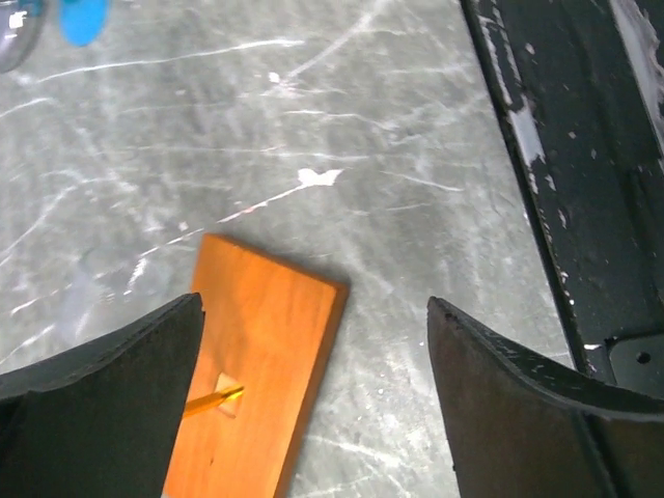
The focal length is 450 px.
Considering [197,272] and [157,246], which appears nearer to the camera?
[197,272]

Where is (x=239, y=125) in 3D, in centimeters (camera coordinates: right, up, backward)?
(-7.1, 9.5, -34.5)

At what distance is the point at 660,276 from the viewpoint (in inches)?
8.75

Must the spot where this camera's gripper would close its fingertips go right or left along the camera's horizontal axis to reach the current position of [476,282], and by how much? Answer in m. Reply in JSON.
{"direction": "right", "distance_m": 0.092}

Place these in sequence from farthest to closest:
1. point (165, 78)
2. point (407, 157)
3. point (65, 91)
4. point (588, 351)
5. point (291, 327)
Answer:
point (65, 91)
point (165, 78)
point (291, 327)
point (407, 157)
point (588, 351)

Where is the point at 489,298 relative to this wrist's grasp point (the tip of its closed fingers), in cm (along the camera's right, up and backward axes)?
(9.9, -1.1, -11.4)

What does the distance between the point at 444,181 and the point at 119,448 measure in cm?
23.0

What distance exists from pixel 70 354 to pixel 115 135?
1.228ft

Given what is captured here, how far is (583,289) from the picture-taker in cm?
23.9

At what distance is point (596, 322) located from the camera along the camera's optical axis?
0.776 ft

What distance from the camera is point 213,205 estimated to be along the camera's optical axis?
1.178 ft

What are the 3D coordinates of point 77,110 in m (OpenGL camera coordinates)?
(-0.251, 0.136, -0.438)

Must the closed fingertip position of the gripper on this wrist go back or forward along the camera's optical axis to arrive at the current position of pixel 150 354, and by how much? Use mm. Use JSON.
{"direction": "back", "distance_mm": 45}

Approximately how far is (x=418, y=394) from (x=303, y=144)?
18.6cm

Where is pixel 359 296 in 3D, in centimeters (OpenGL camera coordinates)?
(1.8, -3.2, -30.2)

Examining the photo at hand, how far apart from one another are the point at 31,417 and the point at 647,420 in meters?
0.078

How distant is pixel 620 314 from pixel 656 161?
79 mm

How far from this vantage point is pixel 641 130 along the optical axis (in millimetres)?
224

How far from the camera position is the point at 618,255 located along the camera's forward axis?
0.757 feet

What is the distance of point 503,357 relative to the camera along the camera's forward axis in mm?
92

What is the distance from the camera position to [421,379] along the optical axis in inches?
11.15

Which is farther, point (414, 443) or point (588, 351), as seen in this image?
point (414, 443)

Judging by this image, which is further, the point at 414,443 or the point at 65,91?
the point at 65,91

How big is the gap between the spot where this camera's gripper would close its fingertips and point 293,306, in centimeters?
15.7

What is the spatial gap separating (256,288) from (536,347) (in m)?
0.183

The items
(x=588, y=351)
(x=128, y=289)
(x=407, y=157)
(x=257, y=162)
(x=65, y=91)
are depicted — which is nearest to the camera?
(x=588, y=351)

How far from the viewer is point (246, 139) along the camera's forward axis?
13.45 inches
